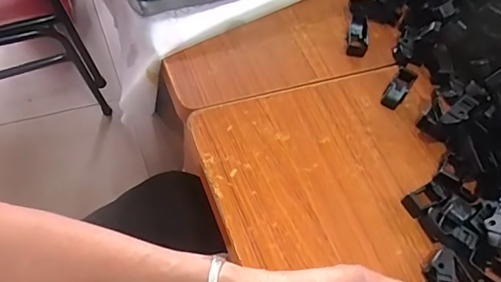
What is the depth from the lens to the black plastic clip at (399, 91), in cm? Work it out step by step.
Edges: (410, 69), (386, 108)
Real span across the view ≈ 5.1 cm
Span in pixels = √((410 − 386)² + (108 − 69)²) = 46 px
Focal length ≈ 460 px
Distance from the camera = focal length × real span ÷ span in pixels = 460 × 5.1 ÷ 46 = 51.0 cm
